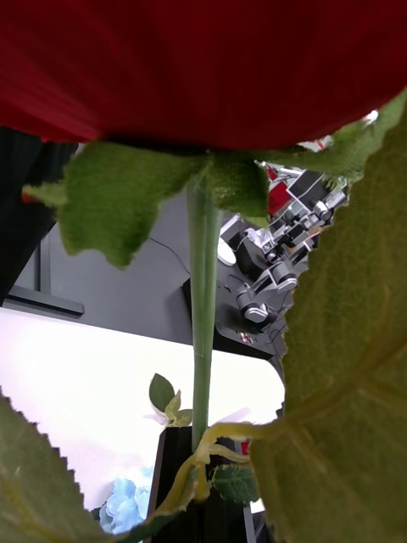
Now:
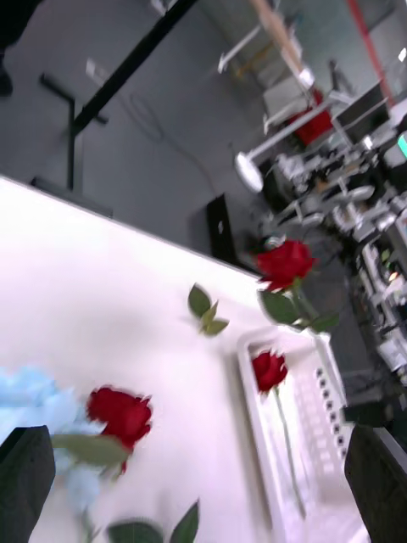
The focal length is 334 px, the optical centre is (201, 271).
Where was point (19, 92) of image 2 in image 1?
out of view
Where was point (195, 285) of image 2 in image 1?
[155, 376]
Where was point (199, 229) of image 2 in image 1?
[177, 310]
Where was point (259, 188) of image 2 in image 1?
[233, 262]
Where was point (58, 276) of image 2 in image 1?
out of view
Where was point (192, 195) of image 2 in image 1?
[166, 278]
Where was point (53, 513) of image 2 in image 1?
out of view
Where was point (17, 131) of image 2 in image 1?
out of view
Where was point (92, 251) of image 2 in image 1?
[28, 356]
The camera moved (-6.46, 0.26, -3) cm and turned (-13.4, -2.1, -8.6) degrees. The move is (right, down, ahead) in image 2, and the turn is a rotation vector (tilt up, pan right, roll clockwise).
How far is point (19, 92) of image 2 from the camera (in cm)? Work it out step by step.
Same point in image 1: out of view, so can't triangulate
Estimated depth ≈ 157.9 cm
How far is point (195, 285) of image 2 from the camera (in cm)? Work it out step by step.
Same point in image 1: (155, 376)
Lens distortion: small
Without the rotation = (155, 376) rotated by (13.4, 2.1, 8.6) degrees = (160, 288)
Shift in x = 160 − 195 = -35 px
Pixels from centre = 160 − 201 = -41 px
Depth = (focal length × move right − pixels from centre × move ahead) ÷ shift = (334 × (-6.46) − (-41) × (-3)) ÷ (-35) = (-2157.64 − 123) ÷ (-35) = -2280.64 ÷ (-35) = 65.2 cm
